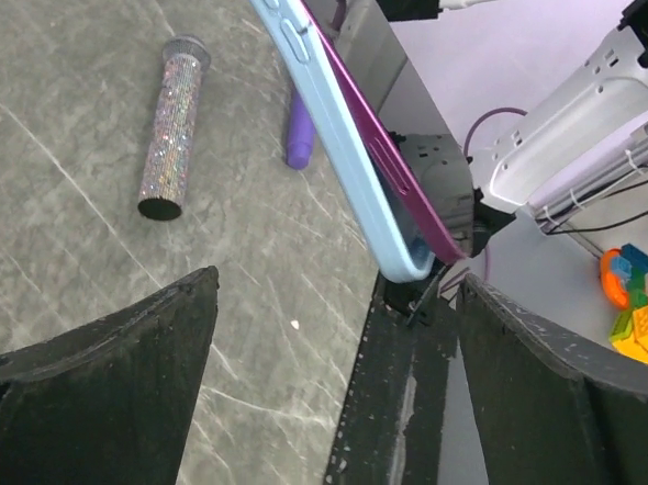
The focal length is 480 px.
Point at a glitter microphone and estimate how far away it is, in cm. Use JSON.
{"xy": [187, 59], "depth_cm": 50.3}
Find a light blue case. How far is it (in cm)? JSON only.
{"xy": [403, 260], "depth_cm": 14.7}
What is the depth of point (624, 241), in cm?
100.1
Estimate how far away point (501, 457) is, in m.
0.102
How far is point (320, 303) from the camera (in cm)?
49.3
